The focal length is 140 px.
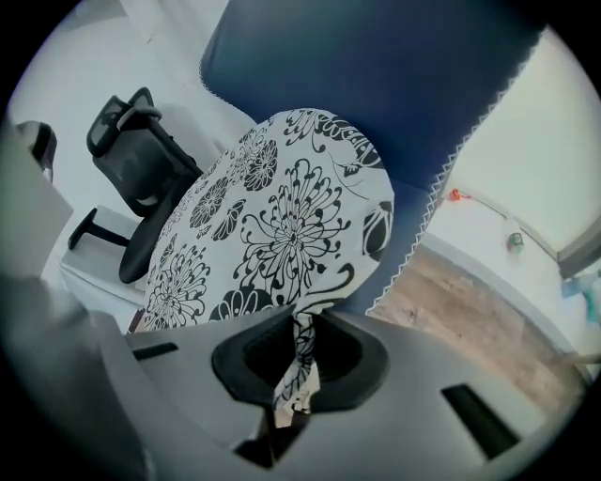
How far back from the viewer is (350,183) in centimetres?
11.4

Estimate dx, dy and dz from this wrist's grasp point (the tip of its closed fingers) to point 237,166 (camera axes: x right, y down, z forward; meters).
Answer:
(-0.112, -0.182, 0.119)

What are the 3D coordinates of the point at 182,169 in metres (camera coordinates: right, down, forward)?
(-0.497, -0.284, 0.445)

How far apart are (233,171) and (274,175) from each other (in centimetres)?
12.1

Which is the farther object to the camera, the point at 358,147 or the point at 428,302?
the point at 428,302

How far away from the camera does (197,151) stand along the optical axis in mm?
745

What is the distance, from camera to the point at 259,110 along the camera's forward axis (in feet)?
0.710

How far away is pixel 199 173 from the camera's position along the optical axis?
0.499 metres

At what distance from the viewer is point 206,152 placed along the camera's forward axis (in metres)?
0.780

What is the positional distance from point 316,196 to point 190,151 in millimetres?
1115

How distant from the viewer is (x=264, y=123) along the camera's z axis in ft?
0.679

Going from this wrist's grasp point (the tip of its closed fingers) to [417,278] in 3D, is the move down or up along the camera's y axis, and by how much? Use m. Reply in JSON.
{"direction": "down", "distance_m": 0.119}

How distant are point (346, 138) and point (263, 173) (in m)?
0.111

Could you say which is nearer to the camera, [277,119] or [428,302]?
[277,119]

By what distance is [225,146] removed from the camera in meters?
0.514

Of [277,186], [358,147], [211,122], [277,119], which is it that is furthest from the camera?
[211,122]

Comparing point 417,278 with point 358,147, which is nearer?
point 358,147

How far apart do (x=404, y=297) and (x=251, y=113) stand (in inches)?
31.16

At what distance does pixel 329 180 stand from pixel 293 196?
39mm

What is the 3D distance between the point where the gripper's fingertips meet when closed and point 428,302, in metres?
0.652

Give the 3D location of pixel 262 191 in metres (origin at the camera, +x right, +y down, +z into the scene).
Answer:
(-0.050, -0.058, 0.165)

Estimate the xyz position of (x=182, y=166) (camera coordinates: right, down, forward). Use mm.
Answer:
(-500, -297, 445)

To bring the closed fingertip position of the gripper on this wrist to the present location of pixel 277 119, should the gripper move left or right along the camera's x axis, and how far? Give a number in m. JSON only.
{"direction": "left", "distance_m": 0.032}

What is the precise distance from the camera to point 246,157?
8.64 inches

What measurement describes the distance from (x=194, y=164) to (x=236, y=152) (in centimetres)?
41.9

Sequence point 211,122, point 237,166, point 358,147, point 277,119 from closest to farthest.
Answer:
point 358,147
point 277,119
point 237,166
point 211,122

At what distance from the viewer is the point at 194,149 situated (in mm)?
728
